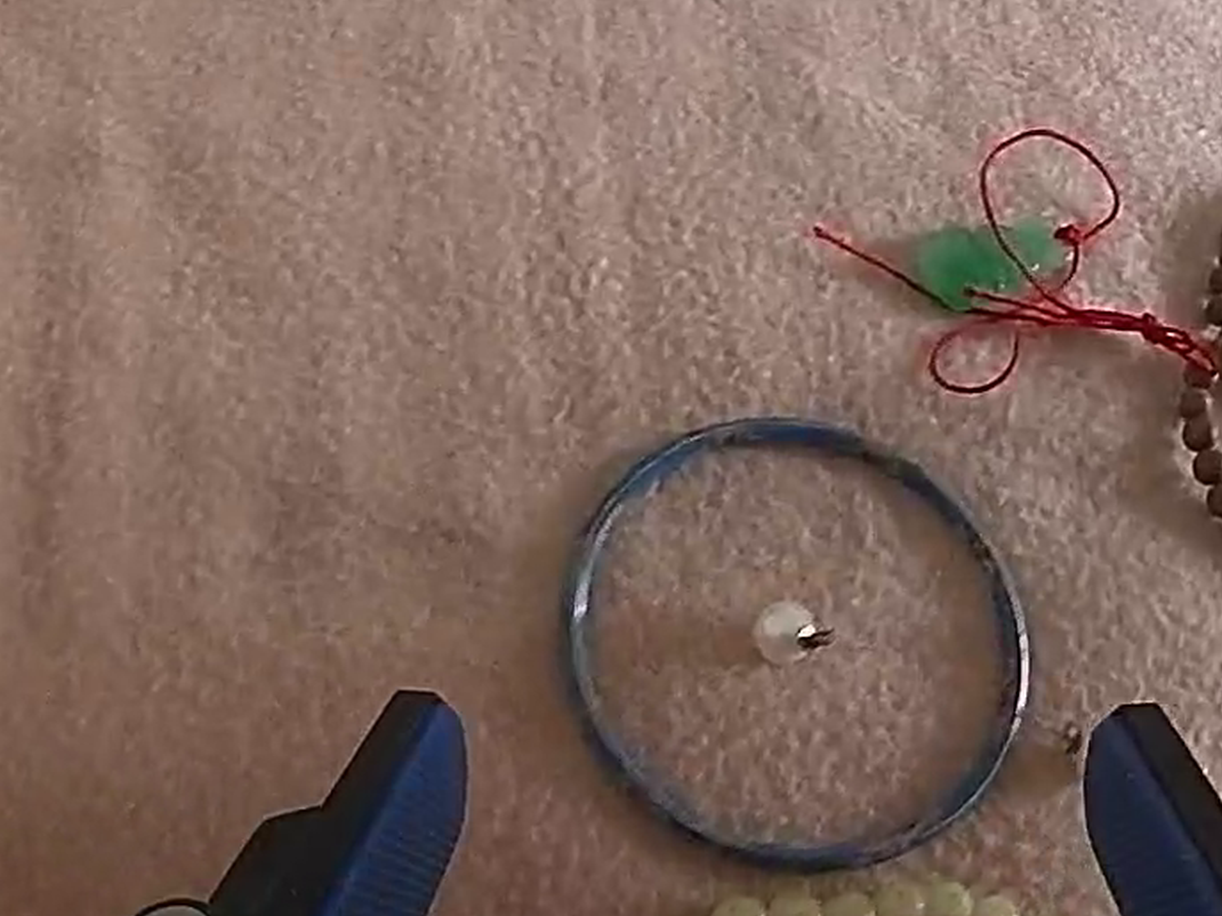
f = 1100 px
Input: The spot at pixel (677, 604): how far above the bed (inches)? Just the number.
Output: 0.0
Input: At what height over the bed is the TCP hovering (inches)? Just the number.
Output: 0.9
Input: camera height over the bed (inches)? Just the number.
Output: 5.9
